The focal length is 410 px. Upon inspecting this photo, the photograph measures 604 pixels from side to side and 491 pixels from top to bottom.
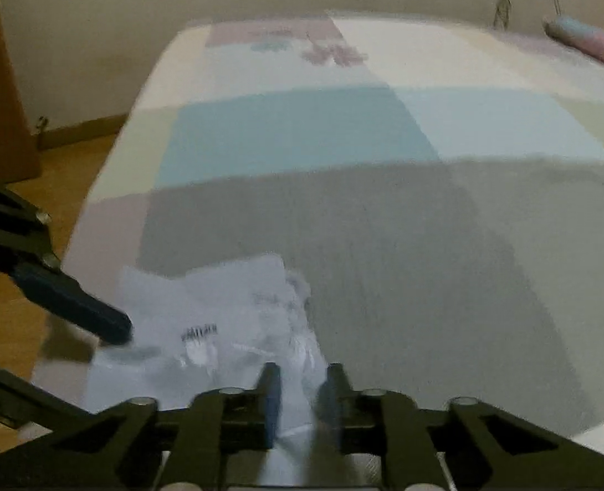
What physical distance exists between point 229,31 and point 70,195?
0.867m

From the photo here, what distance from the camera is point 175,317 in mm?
199

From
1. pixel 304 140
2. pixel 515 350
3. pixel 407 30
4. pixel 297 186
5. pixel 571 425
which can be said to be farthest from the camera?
pixel 407 30

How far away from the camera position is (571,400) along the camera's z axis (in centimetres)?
16.6

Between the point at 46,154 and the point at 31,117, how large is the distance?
7.14 inches

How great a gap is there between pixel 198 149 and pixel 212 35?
1.594 ft

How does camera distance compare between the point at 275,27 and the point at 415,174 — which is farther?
the point at 275,27

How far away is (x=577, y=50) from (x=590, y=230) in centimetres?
87.4

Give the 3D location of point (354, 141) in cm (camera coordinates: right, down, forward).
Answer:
(4.6, -9.2, 35.6)

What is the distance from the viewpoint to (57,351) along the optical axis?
0.199 metres

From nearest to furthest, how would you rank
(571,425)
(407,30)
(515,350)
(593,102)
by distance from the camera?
(571,425), (515,350), (593,102), (407,30)

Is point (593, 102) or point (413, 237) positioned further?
point (593, 102)

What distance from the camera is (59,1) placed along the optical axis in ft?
3.609

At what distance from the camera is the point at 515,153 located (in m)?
0.346

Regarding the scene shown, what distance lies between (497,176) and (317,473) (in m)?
0.275

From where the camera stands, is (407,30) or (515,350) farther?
(407,30)

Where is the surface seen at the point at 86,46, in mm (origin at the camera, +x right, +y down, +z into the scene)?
(-786, -745, 1240)

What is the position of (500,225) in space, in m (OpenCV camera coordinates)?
(0.139, -0.016, 0.268)

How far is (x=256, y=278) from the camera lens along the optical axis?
0.214m

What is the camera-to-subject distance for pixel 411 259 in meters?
0.244

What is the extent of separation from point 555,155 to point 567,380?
264 millimetres

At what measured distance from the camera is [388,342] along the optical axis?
20.1 cm

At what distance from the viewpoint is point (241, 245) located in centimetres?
25.9
